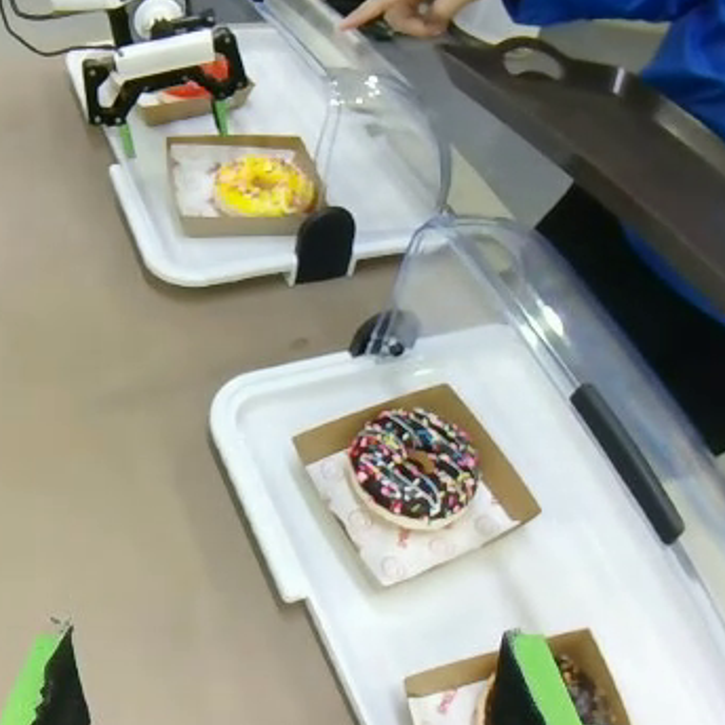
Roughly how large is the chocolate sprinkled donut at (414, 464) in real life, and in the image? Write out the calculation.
Physical size ≈ 9.1 cm
Edge pixels: (361, 432), (468, 503)
Size in the image = √((468 - 361)² + (503 - 432)²) = 128 px
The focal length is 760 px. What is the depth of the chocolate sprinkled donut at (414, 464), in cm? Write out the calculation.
Depth = focal length · physical size / size in the image = 760 · 9.1 / 128 = 54.0 cm
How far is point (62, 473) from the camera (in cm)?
53.6
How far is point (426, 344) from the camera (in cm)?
62.2
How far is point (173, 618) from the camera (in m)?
0.485
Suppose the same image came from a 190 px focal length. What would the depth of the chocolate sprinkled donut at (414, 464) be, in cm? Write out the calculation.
Depth = focal length · physical size / size in the image = 190 · 9.1 / 128 = 13.5 cm
